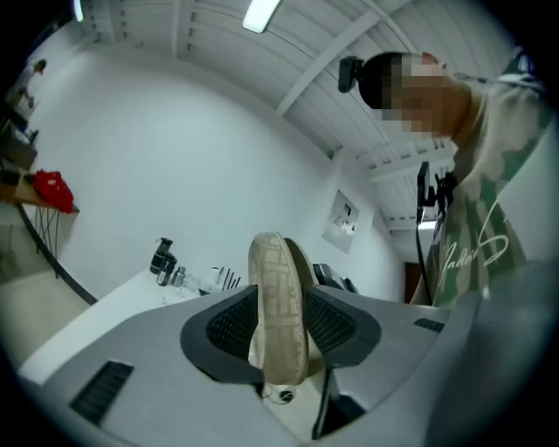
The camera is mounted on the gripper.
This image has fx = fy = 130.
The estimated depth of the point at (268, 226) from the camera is 1.20 m.
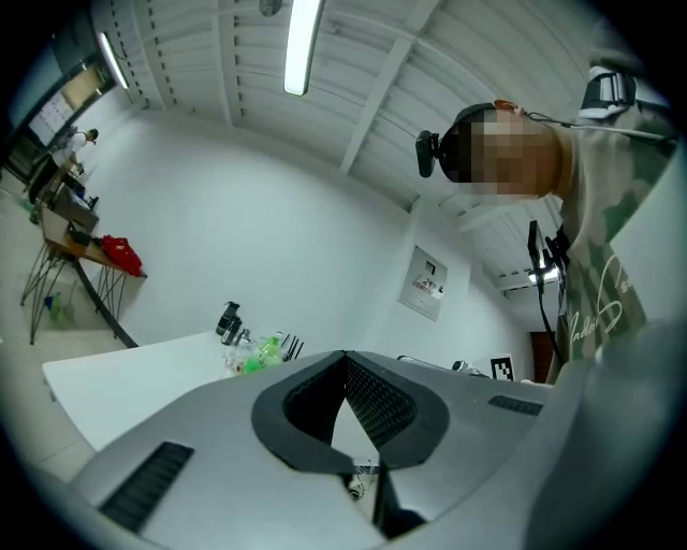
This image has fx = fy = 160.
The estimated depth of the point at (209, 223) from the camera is 1.20 m.
